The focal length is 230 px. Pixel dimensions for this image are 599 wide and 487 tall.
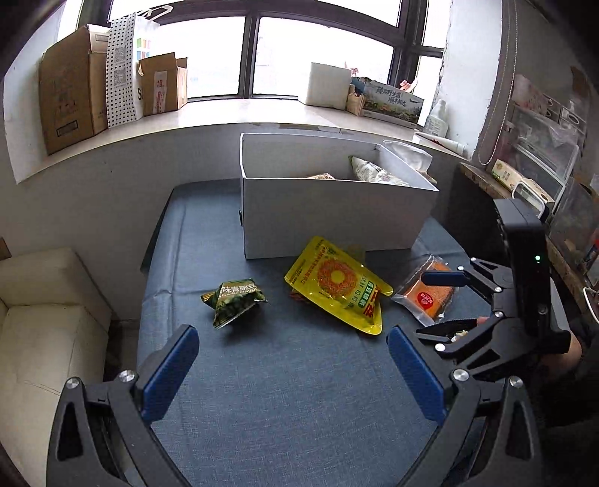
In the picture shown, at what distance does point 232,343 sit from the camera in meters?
0.22

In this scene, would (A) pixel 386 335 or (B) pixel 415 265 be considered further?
(B) pixel 415 265

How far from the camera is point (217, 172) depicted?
18.10 inches

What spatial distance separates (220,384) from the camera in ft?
0.62

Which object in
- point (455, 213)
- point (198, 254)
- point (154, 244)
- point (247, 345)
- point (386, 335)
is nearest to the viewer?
point (247, 345)

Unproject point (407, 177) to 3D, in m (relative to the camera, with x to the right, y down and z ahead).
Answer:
(0.199, -0.147, 0.358)

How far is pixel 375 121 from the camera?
0.66m

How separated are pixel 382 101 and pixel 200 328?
2.998 ft

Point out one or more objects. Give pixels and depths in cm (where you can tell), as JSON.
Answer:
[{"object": "white box", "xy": [337, 202], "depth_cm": 27.2}, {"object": "yellow bag", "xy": [339, 285], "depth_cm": 25.8}, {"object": "tissue pack", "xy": [406, 153], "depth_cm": 43.9}, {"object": "orange packet", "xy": [429, 296], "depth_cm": 28.0}, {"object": "cream sofa", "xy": [45, 322]}, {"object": "green pea bag", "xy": [234, 300], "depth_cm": 22.4}]

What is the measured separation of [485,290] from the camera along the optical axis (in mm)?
161

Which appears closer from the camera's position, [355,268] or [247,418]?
[247,418]

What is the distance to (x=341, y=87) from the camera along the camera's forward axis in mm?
670

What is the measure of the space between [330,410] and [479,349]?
0.14 metres

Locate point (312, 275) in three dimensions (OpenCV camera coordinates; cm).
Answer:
(1.9, 1.7, 26.0)

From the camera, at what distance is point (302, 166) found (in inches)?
16.93

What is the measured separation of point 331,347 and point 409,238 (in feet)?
0.77

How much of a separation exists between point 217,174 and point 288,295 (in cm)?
33.9

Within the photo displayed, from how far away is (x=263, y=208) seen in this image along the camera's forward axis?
0.26 meters
